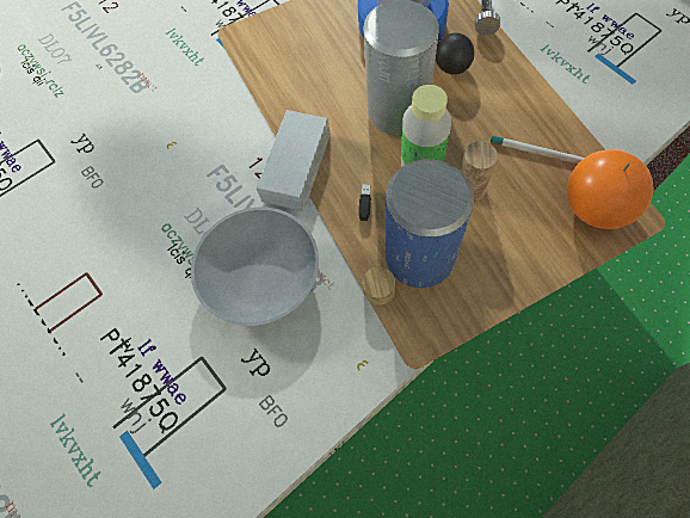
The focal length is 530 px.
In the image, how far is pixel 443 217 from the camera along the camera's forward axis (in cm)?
38.5

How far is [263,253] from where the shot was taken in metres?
0.516

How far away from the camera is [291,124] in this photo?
0.538 m

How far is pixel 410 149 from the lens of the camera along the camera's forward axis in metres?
0.497

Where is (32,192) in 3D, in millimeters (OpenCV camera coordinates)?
(-314, -68, 564)

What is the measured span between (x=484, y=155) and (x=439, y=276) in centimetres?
11.6

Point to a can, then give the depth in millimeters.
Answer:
(398,60), 453 millimeters

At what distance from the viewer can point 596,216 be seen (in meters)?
0.465

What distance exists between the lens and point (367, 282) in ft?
1.567

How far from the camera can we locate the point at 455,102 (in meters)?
0.571

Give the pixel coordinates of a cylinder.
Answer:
(479, 166)

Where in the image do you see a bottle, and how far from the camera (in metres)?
(425, 125), 0.463 metres

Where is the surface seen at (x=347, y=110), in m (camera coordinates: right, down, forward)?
(0.004, -0.161, 0.576)

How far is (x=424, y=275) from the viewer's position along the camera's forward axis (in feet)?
1.502

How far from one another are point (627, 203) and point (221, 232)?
0.366 m
